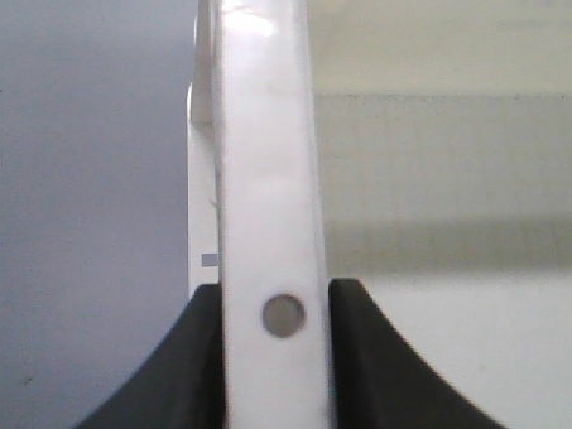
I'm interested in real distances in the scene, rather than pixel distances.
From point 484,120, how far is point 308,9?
6.12 inches

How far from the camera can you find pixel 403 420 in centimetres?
7.5

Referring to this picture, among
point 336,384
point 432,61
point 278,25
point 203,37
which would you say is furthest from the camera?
point 432,61

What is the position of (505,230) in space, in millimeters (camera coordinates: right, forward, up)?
(118, 341, -8)

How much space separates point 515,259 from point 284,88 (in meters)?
0.272

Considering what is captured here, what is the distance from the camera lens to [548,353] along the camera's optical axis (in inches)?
12.94

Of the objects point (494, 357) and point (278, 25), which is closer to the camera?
point (278, 25)

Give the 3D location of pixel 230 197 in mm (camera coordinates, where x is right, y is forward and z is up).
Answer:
(-8, 93, 3)

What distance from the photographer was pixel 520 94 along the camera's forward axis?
35.5 centimetres

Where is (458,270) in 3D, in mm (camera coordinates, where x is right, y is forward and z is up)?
(89, 328, -29)

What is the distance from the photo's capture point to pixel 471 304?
1.067ft

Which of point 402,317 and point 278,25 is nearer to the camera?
point 278,25

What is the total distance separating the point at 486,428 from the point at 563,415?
0.945 ft

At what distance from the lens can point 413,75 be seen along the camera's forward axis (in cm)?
32.2

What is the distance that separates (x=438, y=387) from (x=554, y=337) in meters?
0.280

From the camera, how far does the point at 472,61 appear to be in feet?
1.031

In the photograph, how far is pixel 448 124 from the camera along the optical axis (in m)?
0.346

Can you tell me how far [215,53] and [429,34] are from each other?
209 mm

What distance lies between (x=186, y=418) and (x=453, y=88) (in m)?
0.296

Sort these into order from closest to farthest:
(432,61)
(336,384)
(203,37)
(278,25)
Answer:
(336,384), (278,25), (203,37), (432,61)

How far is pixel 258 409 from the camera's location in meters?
0.087

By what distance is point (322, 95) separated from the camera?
33.4 cm

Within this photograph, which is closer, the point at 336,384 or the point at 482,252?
the point at 336,384
